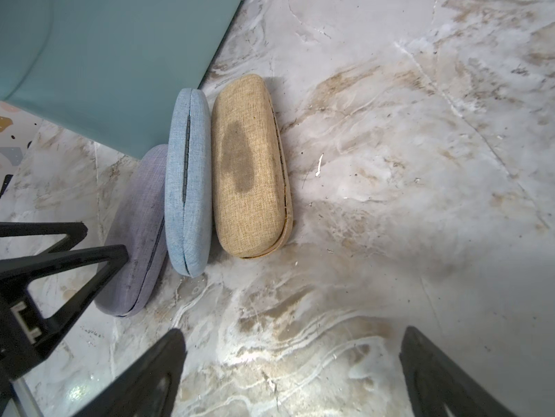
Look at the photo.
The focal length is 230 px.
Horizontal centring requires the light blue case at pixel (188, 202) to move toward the right.
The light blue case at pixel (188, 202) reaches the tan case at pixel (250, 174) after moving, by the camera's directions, 0.047 m to the right, 0.020 m up and 0.001 m forward.
